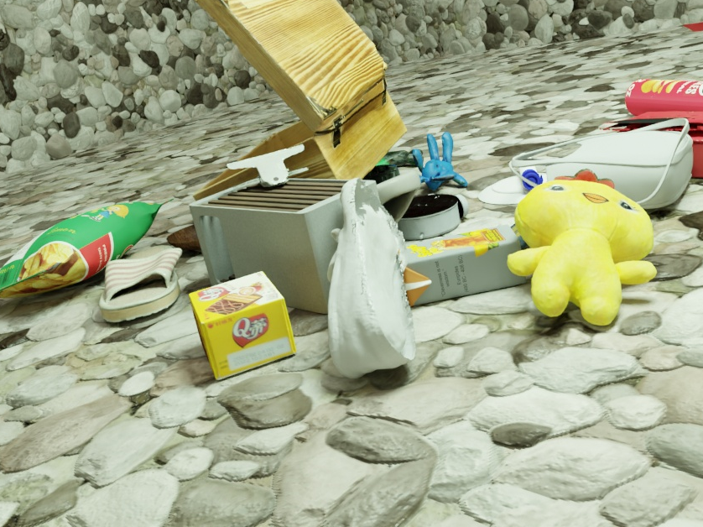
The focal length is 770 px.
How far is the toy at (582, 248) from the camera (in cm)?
74.2
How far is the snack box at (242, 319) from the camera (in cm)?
77.3
